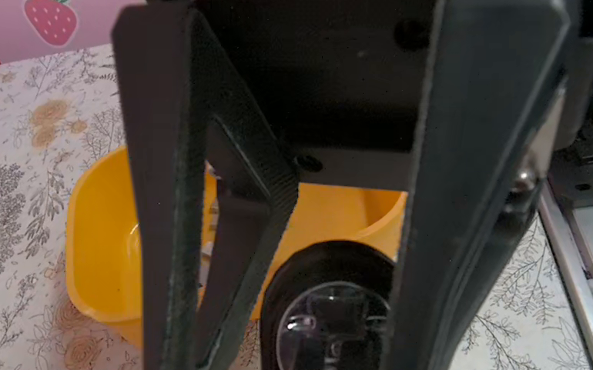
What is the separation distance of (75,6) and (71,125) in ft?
0.71

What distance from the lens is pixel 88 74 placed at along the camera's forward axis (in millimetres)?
657

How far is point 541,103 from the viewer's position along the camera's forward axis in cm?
8.4

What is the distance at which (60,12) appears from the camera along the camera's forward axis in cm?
74.5

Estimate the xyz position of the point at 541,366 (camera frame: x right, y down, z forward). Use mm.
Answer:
(157, 109, 310)

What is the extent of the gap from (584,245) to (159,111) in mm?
353

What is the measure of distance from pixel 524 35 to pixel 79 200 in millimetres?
386

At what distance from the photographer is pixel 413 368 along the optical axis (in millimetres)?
83

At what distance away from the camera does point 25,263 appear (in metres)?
0.47

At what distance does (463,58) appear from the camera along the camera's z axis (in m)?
0.09

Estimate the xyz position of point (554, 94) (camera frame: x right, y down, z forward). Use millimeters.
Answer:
(44, -14, 88)

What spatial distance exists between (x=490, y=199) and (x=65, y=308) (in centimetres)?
41.7

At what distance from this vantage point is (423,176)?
8.5cm

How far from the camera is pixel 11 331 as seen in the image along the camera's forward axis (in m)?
0.42

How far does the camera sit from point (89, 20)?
75.2 centimetres

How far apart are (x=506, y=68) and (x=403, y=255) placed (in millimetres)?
32

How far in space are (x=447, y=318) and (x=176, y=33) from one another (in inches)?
2.83

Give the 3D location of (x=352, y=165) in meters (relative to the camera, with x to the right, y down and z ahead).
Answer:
(0.015, -0.004, 0.141)
